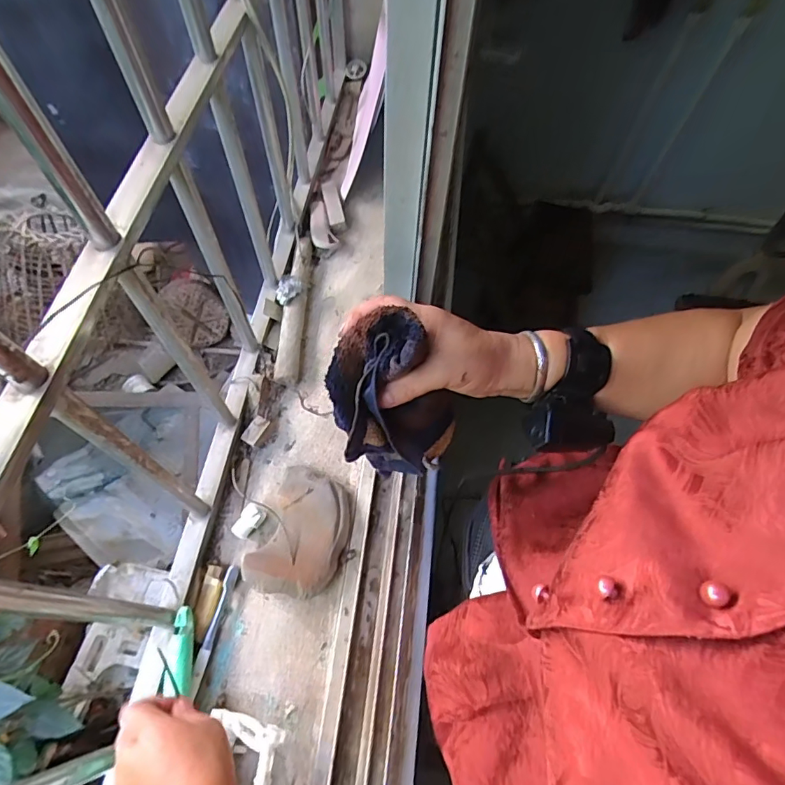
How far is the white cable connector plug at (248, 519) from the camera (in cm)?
58.9
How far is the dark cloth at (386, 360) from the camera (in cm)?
37.8
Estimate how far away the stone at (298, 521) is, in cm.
57.1
